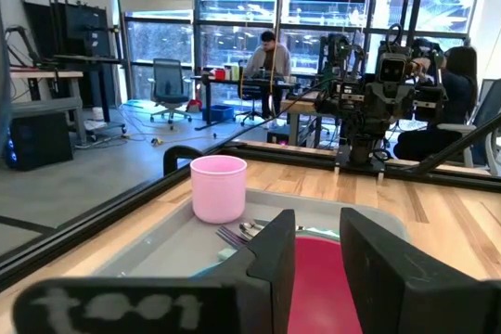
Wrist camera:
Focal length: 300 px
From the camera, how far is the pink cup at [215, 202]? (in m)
around 0.454 m
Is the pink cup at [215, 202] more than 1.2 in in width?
yes
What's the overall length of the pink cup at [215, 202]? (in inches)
around 4.4 in
